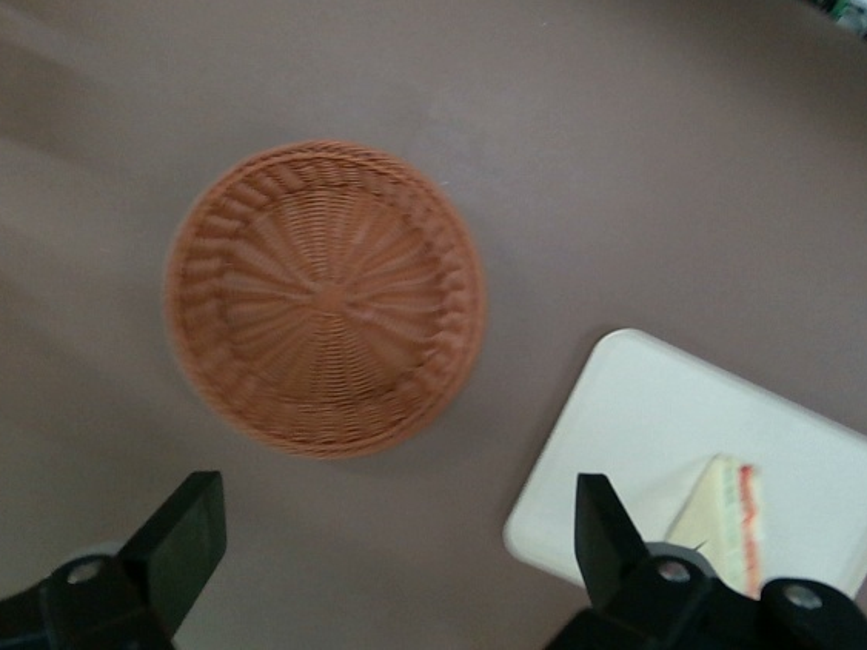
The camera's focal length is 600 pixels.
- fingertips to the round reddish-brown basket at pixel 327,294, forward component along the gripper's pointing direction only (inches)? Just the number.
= 16.7
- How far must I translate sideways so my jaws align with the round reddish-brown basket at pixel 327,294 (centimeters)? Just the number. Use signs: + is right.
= -10.5
